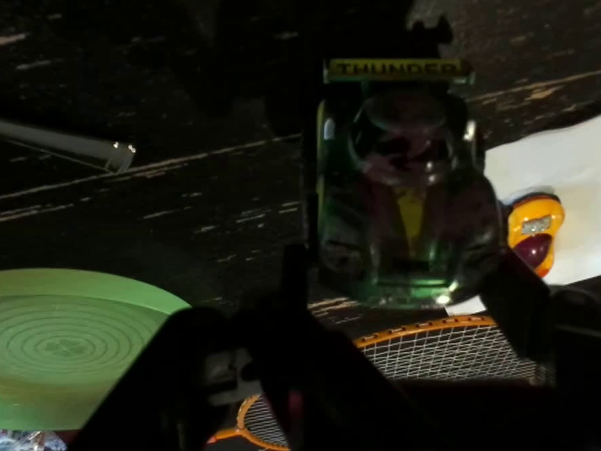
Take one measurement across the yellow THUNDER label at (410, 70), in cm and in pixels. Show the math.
Real span ≈ 4.3 cm
Edges: (326, 70), (471, 70)
Span in pixels = 471 - 326 = 145 px
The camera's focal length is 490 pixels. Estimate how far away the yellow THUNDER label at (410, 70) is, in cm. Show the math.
Distance from the camera = focal length · real span / span in pixels = 490 · 4.3 / 145 = 14.5 cm
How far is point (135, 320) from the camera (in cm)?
27.8
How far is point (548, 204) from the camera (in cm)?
24.8
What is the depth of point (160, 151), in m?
0.194
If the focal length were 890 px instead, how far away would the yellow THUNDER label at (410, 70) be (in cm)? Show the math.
Distance from the camera = focal length · real span / span in pixels = 890 · 4.3 / 145 = 26.4 cm
